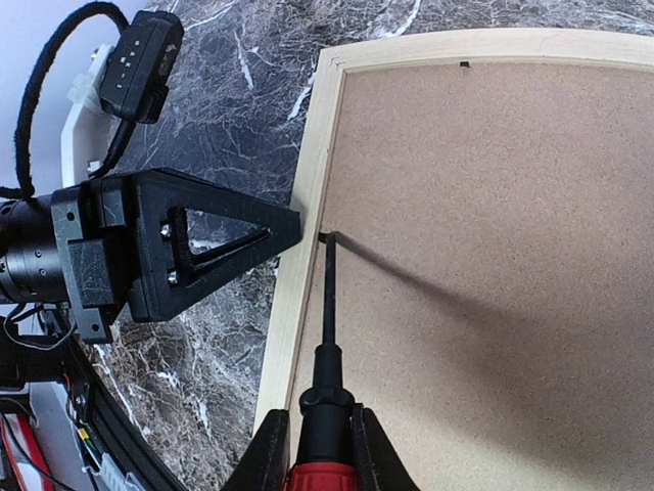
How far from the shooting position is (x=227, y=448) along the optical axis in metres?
0.211

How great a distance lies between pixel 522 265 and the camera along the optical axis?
0.123 m

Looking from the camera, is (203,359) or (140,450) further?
(140,450)

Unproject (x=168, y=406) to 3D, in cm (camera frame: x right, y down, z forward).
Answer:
(-12.2, 13.1, 24.8)

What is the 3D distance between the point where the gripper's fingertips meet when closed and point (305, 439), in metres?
0.020

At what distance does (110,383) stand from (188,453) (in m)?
0.137

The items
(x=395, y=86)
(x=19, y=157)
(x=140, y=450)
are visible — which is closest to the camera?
(x=19, y=157)

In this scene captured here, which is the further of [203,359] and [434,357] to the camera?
[203,359]

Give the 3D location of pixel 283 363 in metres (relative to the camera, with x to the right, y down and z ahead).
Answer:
(-0.019, 0.064, 0.183)

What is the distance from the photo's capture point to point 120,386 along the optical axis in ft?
0.957

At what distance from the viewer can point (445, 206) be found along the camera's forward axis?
0.146m

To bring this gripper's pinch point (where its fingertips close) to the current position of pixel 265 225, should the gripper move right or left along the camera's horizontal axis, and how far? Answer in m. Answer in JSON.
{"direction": "left", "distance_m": 0.025}

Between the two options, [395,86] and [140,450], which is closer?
[395,86]

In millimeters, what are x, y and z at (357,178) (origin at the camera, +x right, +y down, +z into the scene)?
(20, -34, 173)

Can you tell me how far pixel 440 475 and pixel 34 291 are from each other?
20.9 centimetres

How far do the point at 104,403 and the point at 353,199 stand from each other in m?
0.344

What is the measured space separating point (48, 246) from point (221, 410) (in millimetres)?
156

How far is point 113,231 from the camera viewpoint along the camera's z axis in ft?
0.403

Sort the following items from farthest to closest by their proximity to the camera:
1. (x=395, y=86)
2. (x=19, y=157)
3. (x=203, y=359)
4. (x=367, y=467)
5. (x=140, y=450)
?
(x=140, y=450), (x=203, y=359), (x=395, y=86), (x=19, y=157), (x=367, y=467)

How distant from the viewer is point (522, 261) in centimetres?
12.3

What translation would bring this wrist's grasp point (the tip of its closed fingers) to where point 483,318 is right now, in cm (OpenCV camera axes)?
(6.7, -2.3, 3.6)

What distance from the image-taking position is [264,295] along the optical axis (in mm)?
211

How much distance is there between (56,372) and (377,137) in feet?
1.487

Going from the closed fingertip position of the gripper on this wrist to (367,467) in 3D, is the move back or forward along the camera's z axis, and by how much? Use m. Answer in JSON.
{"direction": "back", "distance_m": 0.032}

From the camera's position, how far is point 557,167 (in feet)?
0.388

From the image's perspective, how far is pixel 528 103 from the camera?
0.421ft

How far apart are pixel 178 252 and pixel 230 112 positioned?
0.153 m
